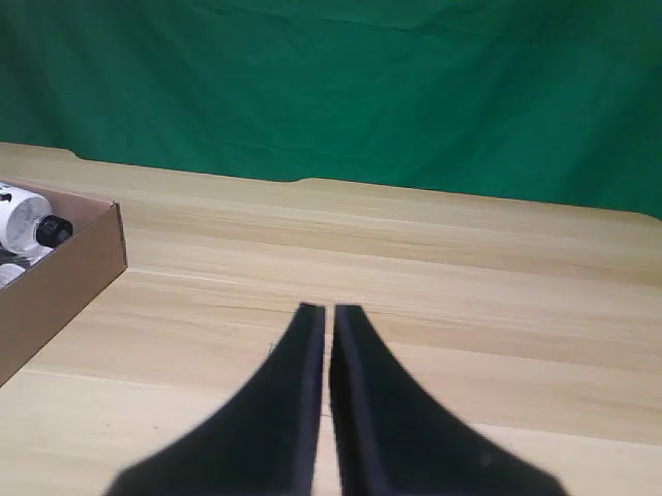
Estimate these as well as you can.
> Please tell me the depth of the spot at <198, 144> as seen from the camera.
111.4cm
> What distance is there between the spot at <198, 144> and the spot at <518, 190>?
68.4cm
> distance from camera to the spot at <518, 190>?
104.3cm
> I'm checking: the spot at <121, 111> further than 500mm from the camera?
yes
